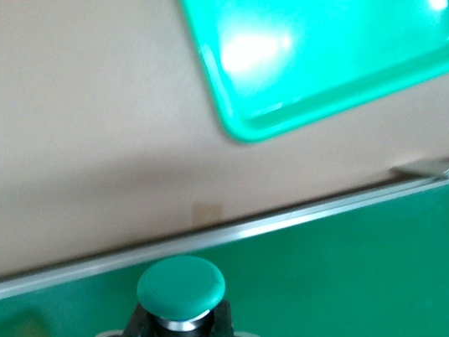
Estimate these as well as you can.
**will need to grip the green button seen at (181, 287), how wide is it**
Approximately 3.8 cm.

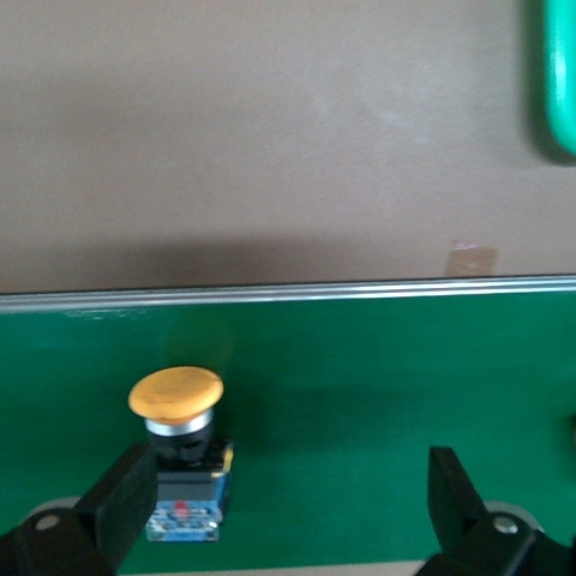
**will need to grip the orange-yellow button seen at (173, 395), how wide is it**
Approximately 3.9 cm.

